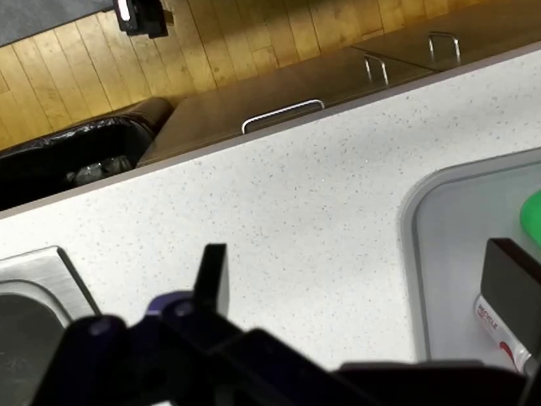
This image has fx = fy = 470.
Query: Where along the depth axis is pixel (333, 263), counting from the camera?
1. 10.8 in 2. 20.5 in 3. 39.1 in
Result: 2. 20.5 in
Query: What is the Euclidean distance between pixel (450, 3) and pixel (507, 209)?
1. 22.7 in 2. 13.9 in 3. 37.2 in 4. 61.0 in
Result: 3. 37.2 in
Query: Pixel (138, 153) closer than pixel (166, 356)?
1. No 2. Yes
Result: 1. No
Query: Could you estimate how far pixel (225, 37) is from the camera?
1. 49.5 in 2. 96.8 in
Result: 1. 49.5 in
